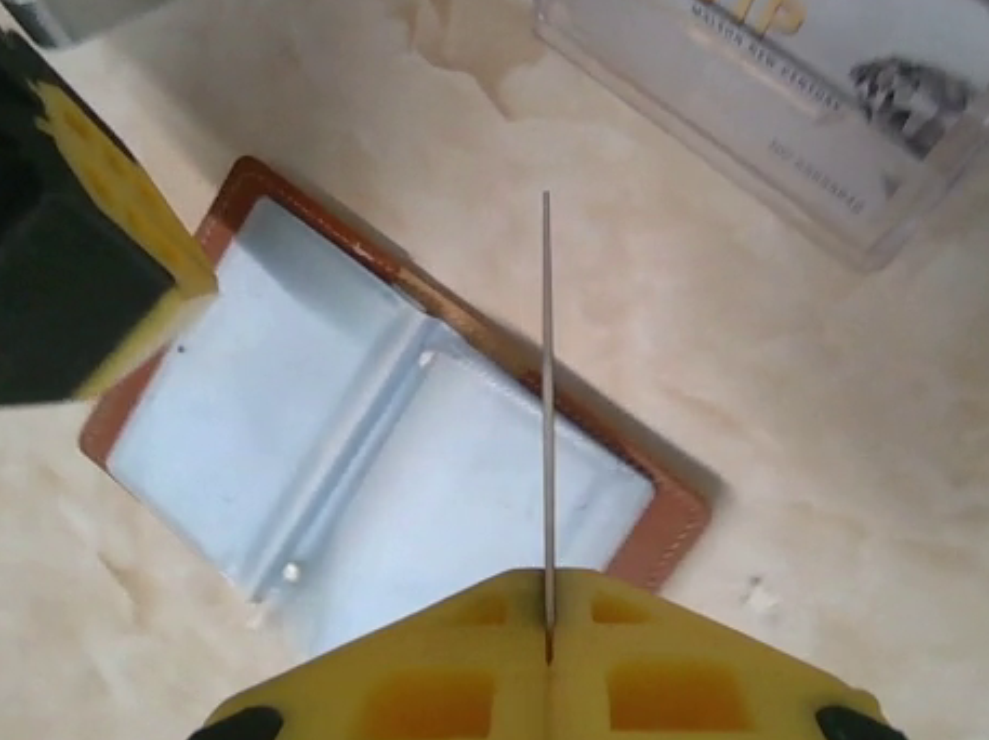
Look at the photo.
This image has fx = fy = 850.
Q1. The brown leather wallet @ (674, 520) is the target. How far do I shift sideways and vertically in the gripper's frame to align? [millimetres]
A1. 30 right / 65 down

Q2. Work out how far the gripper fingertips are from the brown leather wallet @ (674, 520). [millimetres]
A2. 115

